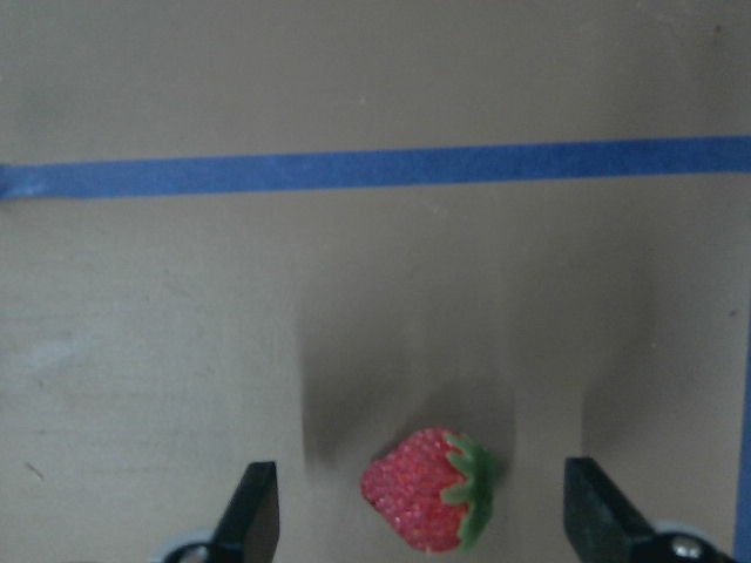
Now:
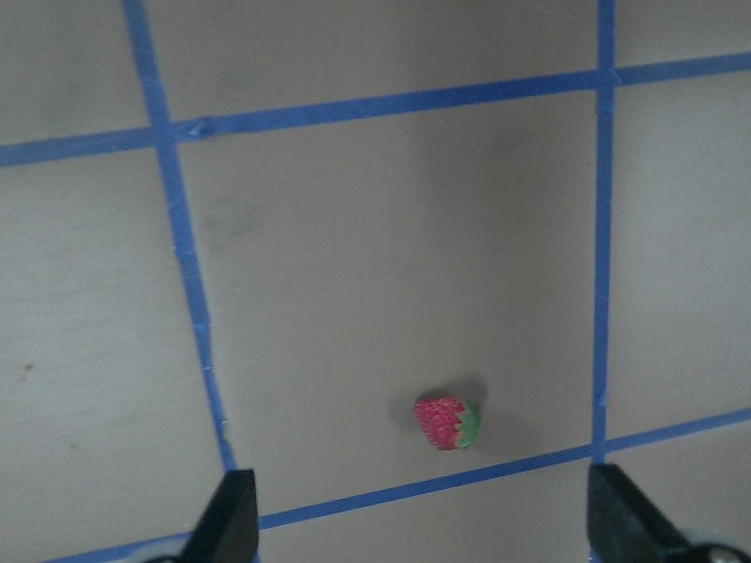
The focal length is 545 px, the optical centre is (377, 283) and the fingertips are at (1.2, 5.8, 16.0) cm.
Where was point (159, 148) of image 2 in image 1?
out of view
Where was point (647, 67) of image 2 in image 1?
out of view
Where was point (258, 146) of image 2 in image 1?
[86, 223]
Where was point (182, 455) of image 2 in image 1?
out of view
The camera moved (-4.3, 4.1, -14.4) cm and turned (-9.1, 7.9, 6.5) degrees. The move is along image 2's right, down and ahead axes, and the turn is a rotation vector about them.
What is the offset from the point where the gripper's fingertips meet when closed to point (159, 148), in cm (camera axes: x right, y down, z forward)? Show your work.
Match in image 1: out of view, so can't triangulate
Depth: about 27.1 cm
Right of the camera = (x - centre x) * depth / focal length = (159 - 377) * 27.1 / 545 = -10.8 cm
Down from the camera = (y - centre y) * depth / focal length = (148 - 283) * 27.1 / 545 = -6.7 cm
From the fingertips = (right, down, depth) - fingertips = (-10.8, -6.7, 27.1) - (1.2, 5.8, 16.0) = (-12.0, -12.5, 11.1) cm
Between the fingers? no
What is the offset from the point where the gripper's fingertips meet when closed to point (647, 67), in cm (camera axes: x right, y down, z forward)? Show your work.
Match in image 1: out of view, so can't triangulate
Depth: about 30.2 cm
Right of the camera = (x - centre x) * depth / focal length = (647 - 377) * 30.2 / 545 = 15.0 cm
Down from the camera = (y - centre y) * depth / focal length = (67 - 283) * 30.2 / 545 = -12.0 cm
From the fingertips = (right, down, depth) - fingertips = (15.0, -12.0, 30.2) - (1.2, 5.8, 16.0) = (13.8, -17.8, 14.2) cm
Between the fingers? no
